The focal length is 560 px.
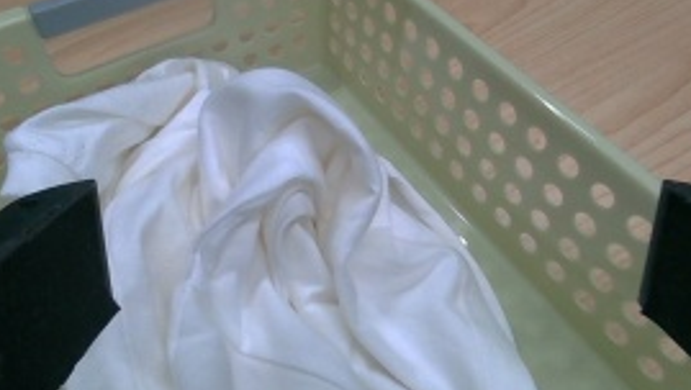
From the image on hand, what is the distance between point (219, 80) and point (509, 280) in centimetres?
15.5

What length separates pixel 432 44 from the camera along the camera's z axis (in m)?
0.229

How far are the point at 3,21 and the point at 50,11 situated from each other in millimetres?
18

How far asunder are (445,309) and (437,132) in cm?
8.3

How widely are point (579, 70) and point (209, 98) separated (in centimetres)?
22.6

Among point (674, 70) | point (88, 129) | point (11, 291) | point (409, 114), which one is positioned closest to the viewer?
point (11, 291)

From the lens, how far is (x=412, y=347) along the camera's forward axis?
0.657 feet

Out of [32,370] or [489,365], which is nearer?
[32,370]

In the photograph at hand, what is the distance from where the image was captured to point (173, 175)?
0.208m

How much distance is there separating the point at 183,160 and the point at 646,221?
0.161 meters

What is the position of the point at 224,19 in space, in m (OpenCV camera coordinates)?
(-0.060, -0.088, 0.270)

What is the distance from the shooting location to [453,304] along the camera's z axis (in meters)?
0.209

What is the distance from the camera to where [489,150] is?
22.5 cm

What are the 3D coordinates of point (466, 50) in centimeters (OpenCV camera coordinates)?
(4.6, -5.6, 21.2)

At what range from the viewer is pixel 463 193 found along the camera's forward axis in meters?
0.252

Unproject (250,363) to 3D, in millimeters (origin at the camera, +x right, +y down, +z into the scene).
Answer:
(-29, 50, 168)

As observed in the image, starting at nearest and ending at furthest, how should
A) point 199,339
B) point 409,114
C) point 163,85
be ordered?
point 199,339, point 163,85, point 409,114

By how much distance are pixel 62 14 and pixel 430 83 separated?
0.524 ft

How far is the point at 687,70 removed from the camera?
32.4 cm

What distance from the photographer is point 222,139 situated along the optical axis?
0.648 feet

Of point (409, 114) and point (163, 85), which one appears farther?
point (409, 114)

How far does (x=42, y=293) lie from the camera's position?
73 millimetres

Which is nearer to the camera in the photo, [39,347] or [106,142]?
[39,347]
